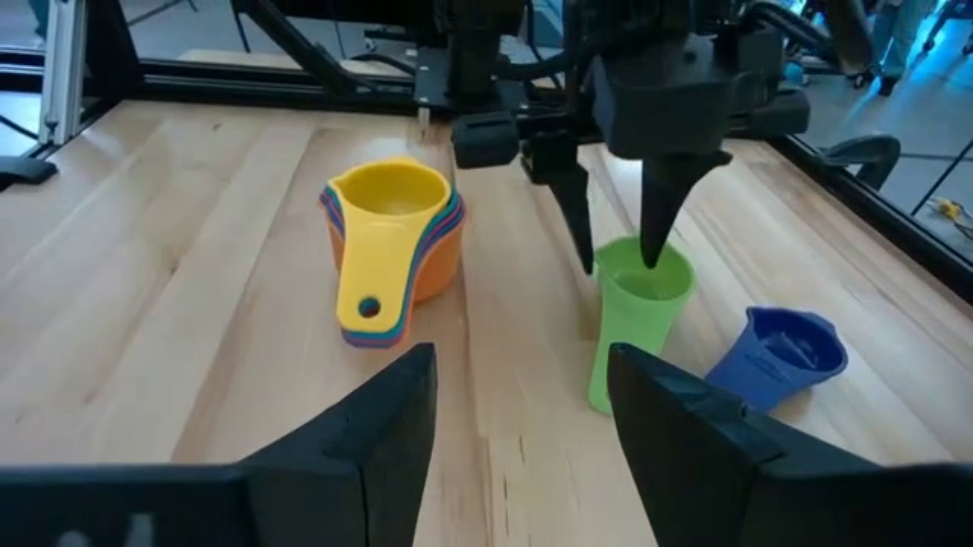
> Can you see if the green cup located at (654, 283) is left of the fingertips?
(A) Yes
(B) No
(B)
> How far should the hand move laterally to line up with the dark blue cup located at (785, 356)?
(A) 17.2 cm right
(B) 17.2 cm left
(A)
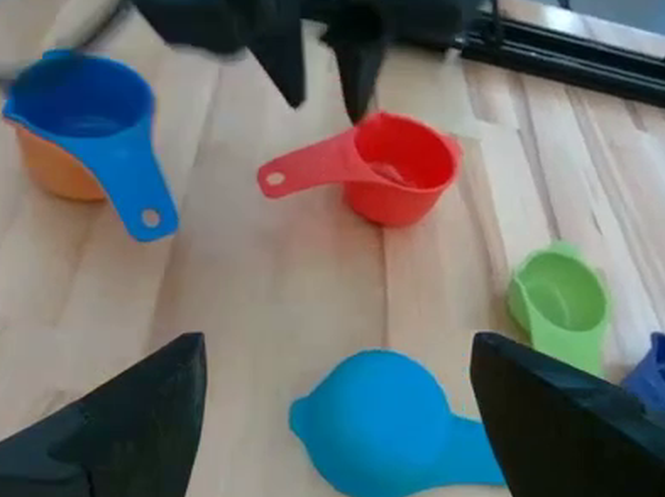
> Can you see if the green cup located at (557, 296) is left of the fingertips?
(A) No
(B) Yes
(A)
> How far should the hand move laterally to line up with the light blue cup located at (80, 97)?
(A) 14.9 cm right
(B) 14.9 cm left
(B)
